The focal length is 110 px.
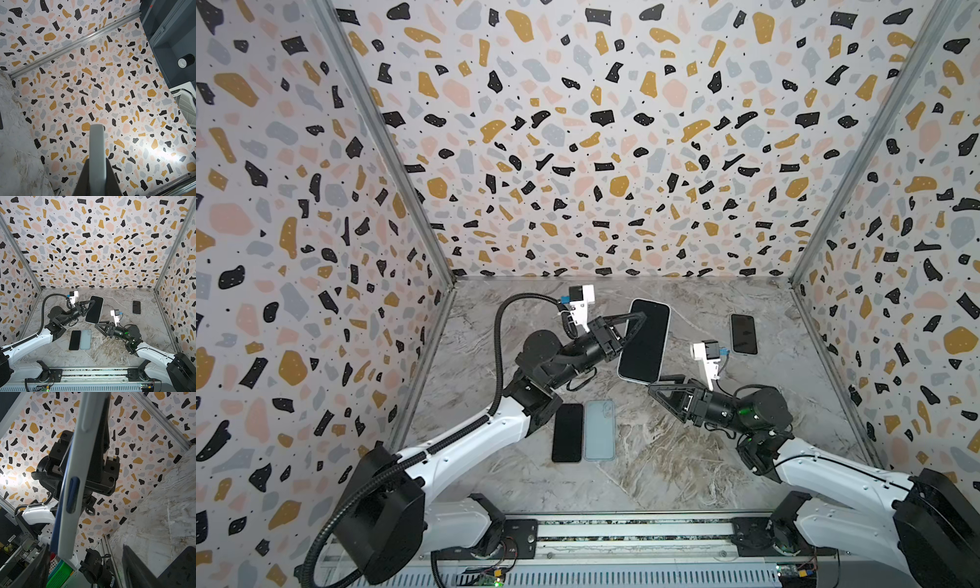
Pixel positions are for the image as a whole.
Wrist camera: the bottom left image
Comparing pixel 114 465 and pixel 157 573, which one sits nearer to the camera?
pixel 114 465

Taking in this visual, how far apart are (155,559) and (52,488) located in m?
0.390

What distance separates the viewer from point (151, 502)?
608mm

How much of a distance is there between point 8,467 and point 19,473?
0.081m

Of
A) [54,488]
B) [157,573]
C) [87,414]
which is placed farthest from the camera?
[157,573]

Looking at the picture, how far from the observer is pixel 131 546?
0.504 meters

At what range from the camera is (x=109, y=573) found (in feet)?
1.454

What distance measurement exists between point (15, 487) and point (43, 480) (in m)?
0.638

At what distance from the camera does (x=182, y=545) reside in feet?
1.161

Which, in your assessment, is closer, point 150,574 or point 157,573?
point 150,574

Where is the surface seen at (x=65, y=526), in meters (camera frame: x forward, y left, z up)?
(0.069, 0.021, -0.022)

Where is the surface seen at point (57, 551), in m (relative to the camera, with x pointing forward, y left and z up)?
(0.076, 0.029, -0.041)

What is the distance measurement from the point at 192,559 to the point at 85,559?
31.3cm

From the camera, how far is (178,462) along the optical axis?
672 mm

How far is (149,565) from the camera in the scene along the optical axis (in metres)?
0.385

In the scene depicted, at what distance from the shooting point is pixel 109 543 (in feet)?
2.143

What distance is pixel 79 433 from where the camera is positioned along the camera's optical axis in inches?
2.09
